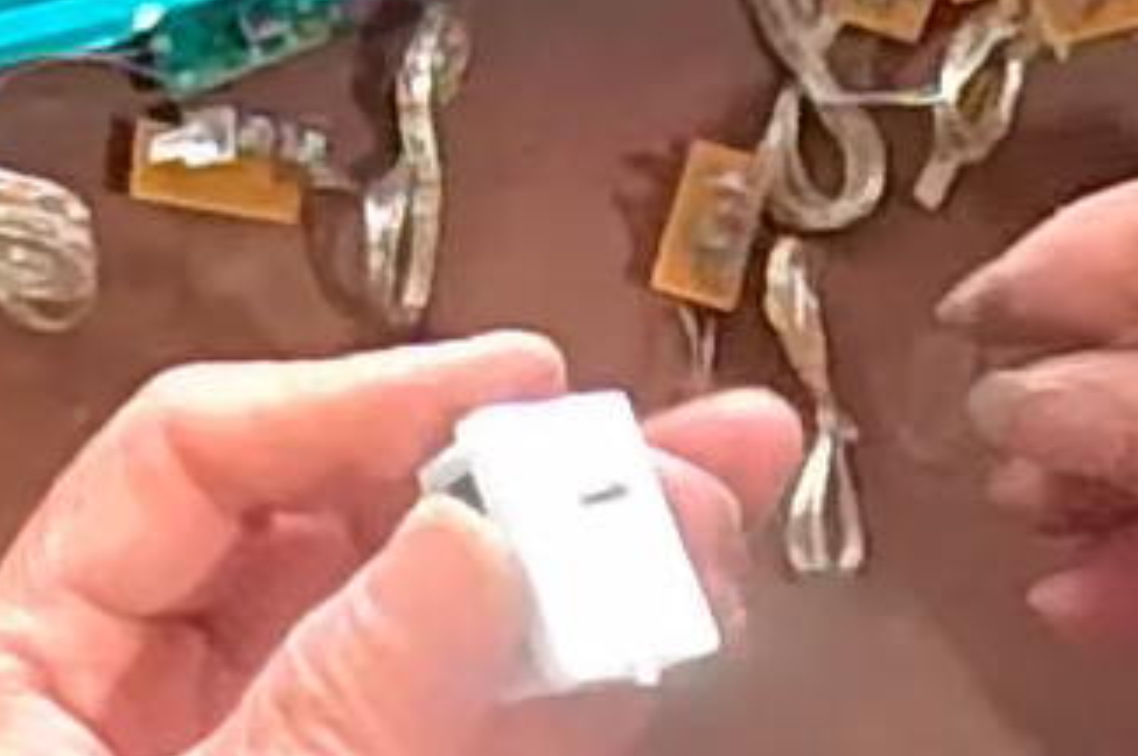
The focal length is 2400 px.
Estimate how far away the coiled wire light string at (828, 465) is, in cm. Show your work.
Opposite edges: (797, 237), (828, 577)
Real span ≈ 4.3 cm
Apparent span = √((828 − 797)² + (577 − 237)²) = 341 px
Distance from the camera = focal length × real span / apparent span = 2400 × 4.3 / 341 = 30.3 cm
